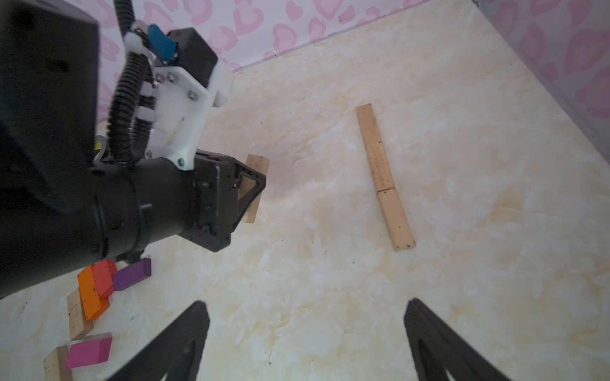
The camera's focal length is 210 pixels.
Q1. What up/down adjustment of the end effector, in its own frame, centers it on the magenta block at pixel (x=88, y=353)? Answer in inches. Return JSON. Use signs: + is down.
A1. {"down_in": 10.0}

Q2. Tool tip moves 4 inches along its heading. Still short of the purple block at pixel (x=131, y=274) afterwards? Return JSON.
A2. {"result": true}

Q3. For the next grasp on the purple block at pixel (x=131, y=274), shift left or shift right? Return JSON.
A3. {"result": "left"}

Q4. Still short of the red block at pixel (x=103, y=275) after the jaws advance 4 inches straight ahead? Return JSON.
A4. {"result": true}

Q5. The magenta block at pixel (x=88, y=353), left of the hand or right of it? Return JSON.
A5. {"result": "left"}

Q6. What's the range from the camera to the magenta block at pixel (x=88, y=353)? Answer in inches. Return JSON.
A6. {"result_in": 12.4}

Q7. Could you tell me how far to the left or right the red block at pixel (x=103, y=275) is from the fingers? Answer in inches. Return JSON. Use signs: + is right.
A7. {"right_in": -13.4}

